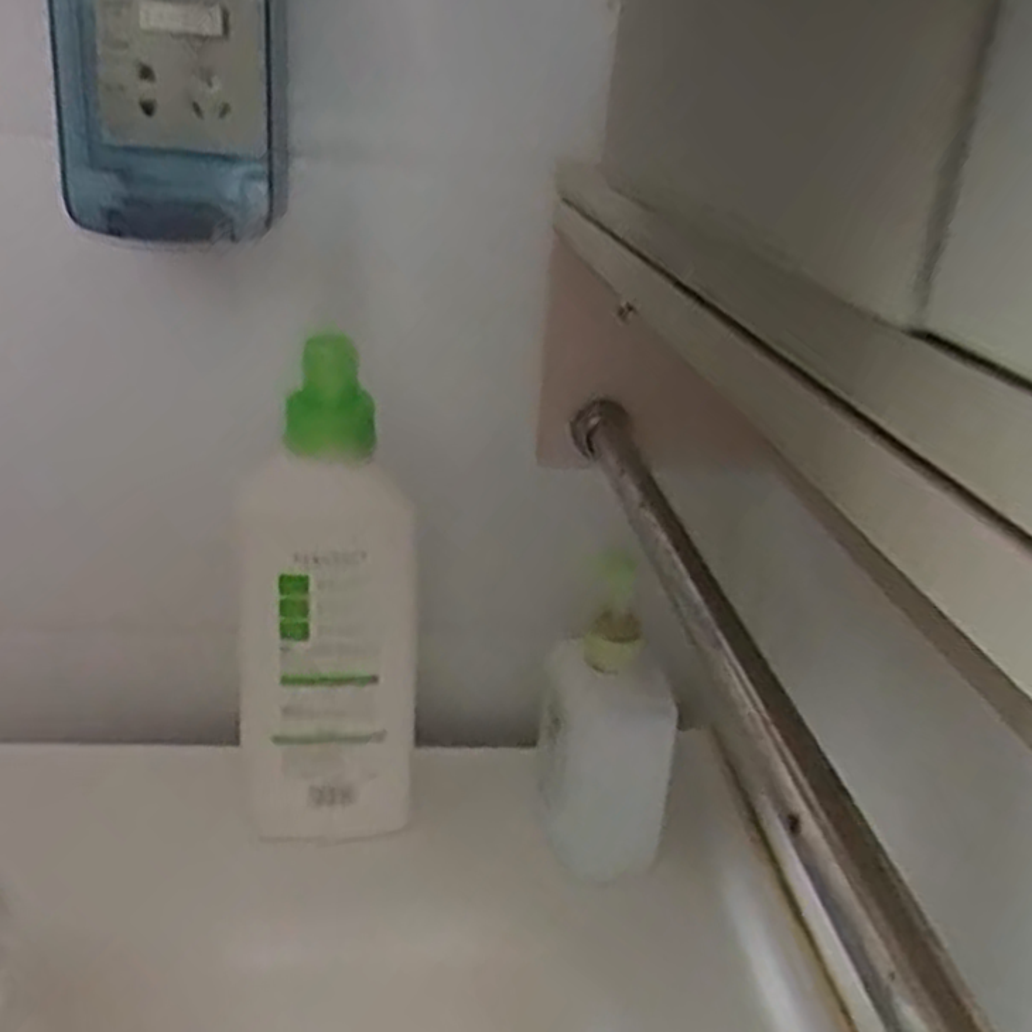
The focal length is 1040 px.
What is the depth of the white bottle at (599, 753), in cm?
58.2
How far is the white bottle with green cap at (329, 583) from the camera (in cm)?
55.0
